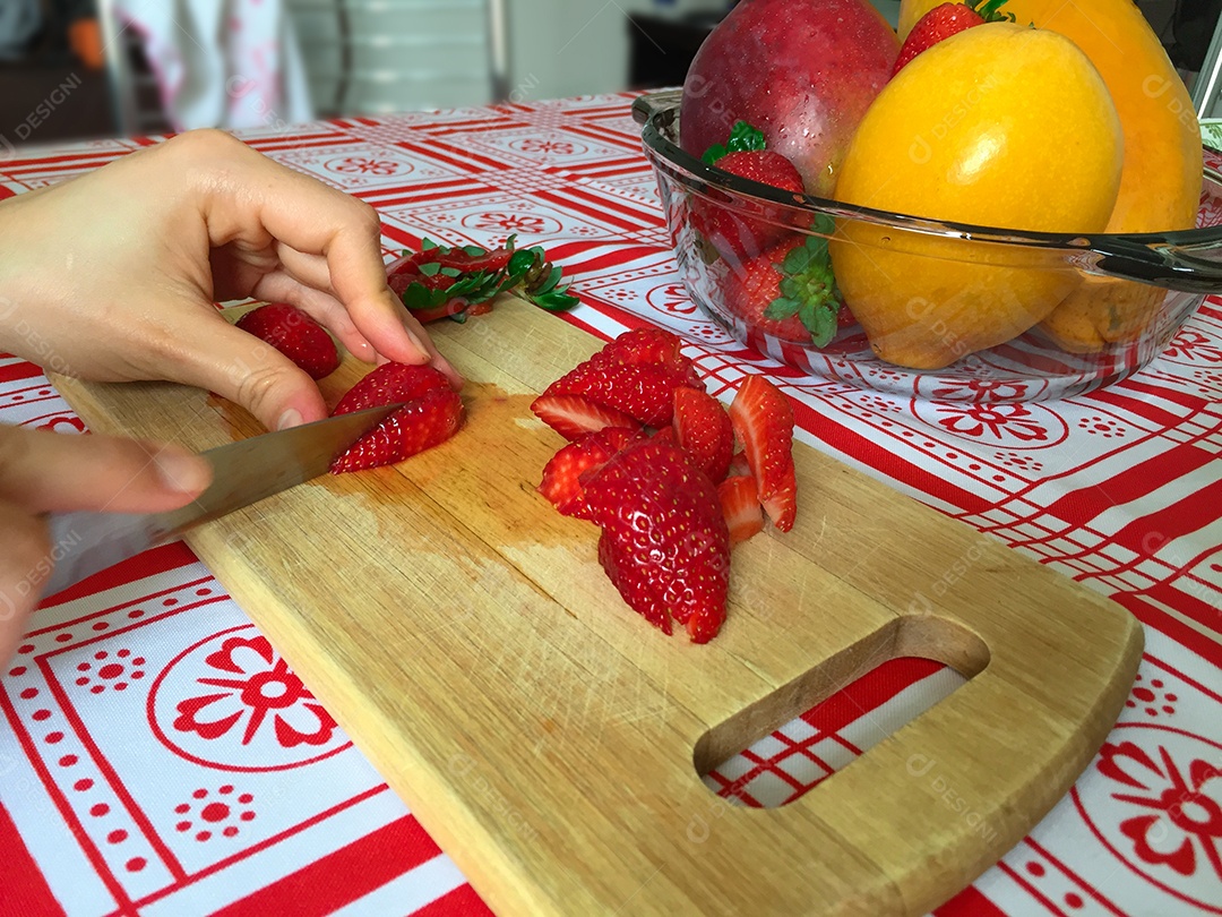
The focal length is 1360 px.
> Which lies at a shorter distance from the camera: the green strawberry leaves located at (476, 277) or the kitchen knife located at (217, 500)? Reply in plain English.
Out of the green strawberry leaves located at (476, 277) and the kitchen knife located at (217, 500), closest to the camera is the kitchen knife.
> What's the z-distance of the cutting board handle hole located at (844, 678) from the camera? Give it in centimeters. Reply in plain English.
Looking through the camera, the cutting board handle hole located at (844, 678) is about 32.5 centimeters away.
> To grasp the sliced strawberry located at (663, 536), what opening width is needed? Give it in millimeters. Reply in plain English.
To grasp the sliced strawberry located at (663, 536), the gripper must open about 31 millimeters.
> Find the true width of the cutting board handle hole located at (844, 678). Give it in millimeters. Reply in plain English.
In reality, the cutting board handle hole located at (844, 678) is 23 millimeters wide.
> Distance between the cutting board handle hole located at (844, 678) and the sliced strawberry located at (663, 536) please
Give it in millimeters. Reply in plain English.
The cutting board handle hole located at (844, 678) and the sliced strawberry located at (663, 536) sit about 56 millimeters from each other.
